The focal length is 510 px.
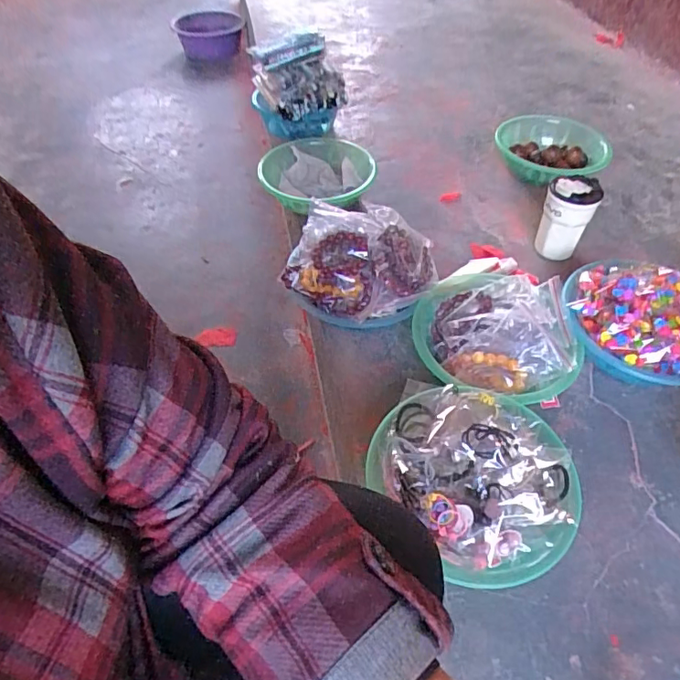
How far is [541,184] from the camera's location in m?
1.04

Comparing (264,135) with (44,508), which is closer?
(44,508)

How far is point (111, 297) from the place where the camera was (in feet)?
0.82

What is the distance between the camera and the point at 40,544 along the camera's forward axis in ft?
0.74

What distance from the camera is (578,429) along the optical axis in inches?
27.86

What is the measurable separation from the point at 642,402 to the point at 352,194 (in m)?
0.63

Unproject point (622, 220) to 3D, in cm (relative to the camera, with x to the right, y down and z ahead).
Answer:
(56.5, -23.8, 101.4)

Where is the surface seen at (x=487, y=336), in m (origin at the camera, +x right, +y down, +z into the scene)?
(0.211, -0.005, 0.724)

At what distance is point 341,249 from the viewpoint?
800 millimetres

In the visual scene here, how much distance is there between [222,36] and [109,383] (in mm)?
2195

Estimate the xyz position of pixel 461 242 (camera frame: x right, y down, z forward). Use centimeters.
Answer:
(23.8, -19.1, 99.7)

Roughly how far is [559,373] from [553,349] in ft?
0.11

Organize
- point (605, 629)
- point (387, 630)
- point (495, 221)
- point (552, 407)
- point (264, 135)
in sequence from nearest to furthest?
point (387, 630) < point (605, 629) < point (552, 407) < point (495, 221) < point (264, 135)

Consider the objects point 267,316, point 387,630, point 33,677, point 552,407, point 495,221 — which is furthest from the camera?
point 267,316

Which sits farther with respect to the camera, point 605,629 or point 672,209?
point 672,209

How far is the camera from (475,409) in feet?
2.04

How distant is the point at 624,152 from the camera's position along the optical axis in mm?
1161

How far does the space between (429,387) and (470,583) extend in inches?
9.16

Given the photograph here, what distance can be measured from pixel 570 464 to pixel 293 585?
426 mm

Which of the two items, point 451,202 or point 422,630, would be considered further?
point 451,202

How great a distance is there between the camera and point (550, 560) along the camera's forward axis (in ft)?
1.75

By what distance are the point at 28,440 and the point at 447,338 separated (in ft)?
1.97

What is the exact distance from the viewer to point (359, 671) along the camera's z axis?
0.795ft
